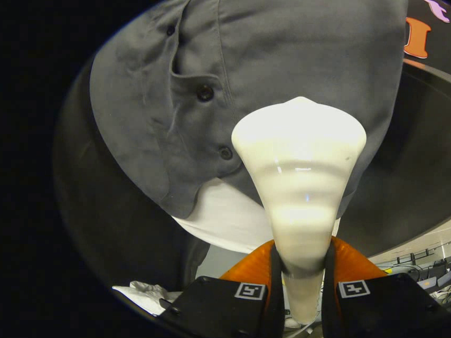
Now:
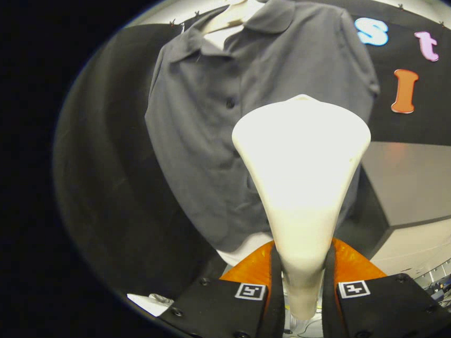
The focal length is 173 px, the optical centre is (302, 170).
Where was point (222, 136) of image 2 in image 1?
hidden
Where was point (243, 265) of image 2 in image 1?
on the gripper
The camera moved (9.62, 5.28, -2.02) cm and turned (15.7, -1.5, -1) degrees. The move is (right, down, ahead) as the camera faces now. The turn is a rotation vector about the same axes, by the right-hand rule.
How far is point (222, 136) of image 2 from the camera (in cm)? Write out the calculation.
Match in image 1: hidden, so can't triangulate
Depth by eye ≈ 27.5 cm
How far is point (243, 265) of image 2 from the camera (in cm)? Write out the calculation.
Match in image 1: it moves with the camera, so can't triangulate
Depth by eye ≈ 8.4 cm
